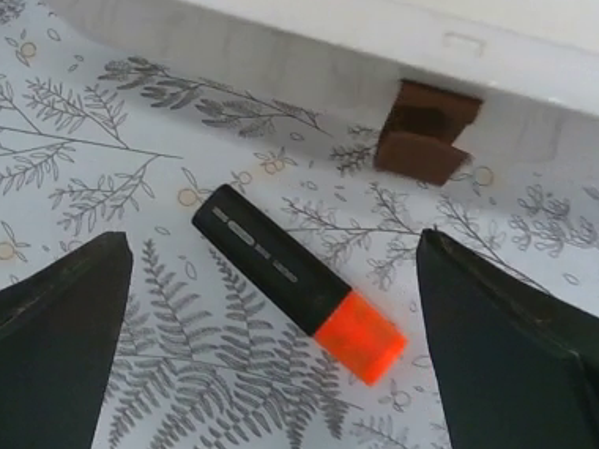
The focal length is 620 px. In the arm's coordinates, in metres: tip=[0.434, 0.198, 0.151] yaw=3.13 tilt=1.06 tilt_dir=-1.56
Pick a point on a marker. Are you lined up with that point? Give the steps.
Marker: pixel (292, 279)
Spot straight below the gripper: (288, 262)
Gap right in the image ≈ 0.001 m
Gap up in the image ≈ -0.007 m
Image right, in the arm's axes = (cos(yaw), sin(yaw)) = (cos(3.13), sin(3.13)) = (-1.000, 0.012)
Image up, in the arm's axes = (-sin(yaw), cos(yaw)) = (-0.012, -1.000)
Move = gap right × image right + gap up × image up = 0.001 × (-1.000, 0.012) + (-0.007) × (-0.012, -1.000) = (-0.001, 0.007) m
New position = tip + move = (0.434, 0.198) + (-0.001, 0.007) = (0.433, 0.205) m
Length of the move = √((-0.001)² + 0.007²) = 0.007 m
Lined up (within 0.02 m)? 0.007 < 0.02, so yes
